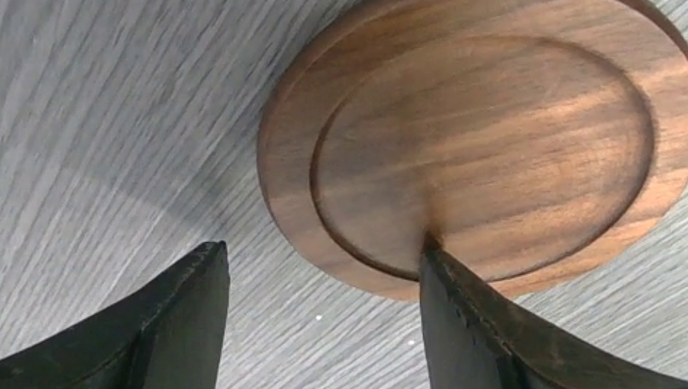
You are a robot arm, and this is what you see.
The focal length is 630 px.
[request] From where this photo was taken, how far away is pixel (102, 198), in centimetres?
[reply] 14.4 cm
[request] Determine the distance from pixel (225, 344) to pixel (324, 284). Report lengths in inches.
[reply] 1.7 in
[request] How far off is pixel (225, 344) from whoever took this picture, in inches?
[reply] 7.5 in
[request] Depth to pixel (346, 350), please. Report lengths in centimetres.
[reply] 19.2 cm
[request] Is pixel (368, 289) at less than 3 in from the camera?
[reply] no
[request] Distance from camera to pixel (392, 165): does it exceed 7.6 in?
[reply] no
